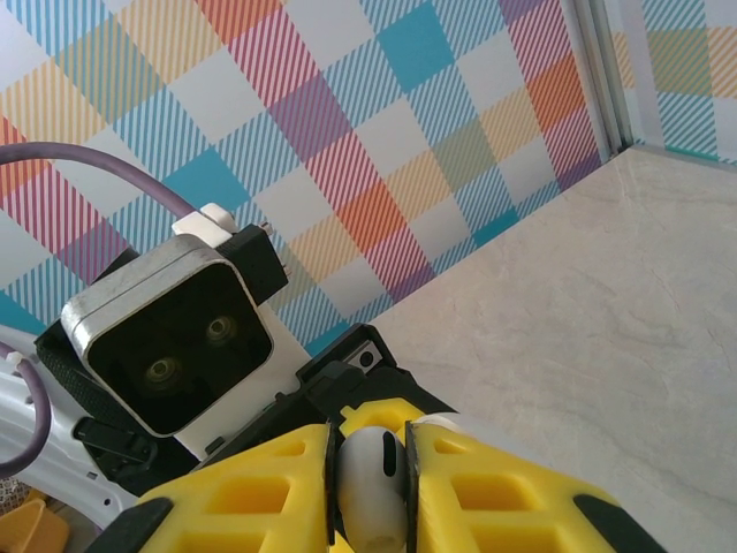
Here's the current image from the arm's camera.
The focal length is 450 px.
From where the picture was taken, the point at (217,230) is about 146 mm away.
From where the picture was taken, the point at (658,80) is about 628 mm away.
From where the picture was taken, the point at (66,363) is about 172 mm away.
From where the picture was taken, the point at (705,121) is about 599 mm away.
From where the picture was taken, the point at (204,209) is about 160 mm away.
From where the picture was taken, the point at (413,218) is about 729 mm away.
